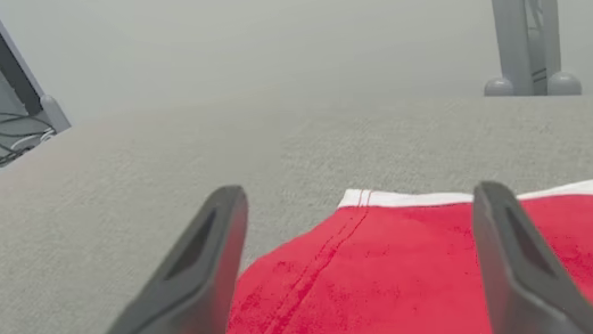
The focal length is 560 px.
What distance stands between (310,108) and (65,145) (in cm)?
27.6

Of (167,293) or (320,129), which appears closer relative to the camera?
(167,293)

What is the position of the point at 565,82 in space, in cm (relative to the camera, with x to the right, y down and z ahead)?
(32.5, -10.2, 64.8)

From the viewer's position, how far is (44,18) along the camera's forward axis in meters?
1.068

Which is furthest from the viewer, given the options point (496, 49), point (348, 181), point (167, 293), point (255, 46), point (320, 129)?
point (255, 46)

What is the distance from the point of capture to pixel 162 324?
76 mm

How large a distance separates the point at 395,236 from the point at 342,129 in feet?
0.717

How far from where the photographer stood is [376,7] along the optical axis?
0.711m

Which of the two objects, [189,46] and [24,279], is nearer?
[24,279]

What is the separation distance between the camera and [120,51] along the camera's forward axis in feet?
3.341

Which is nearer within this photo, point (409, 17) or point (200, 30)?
point (409, 17)

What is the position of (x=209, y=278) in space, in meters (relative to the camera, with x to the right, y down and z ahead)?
(-0.012, 0.016, 0.084)

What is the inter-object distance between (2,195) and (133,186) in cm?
16.1

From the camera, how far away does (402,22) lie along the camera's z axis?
0.704 m

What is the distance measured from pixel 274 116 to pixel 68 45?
0.725 meters

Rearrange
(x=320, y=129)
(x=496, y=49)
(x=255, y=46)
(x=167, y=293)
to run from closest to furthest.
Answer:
(x=167, y=293)
(x=320, y=129)
(x=496, y=49)
(x=255, y=46)

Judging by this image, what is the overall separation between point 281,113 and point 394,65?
0.962 ft

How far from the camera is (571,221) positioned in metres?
0.198

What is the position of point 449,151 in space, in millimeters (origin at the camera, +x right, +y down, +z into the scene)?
(100, -10, 362)

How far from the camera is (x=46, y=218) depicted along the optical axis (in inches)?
18.12

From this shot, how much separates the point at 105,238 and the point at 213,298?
339mm

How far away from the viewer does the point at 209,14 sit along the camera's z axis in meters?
0.860

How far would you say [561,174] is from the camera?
0.303 metres
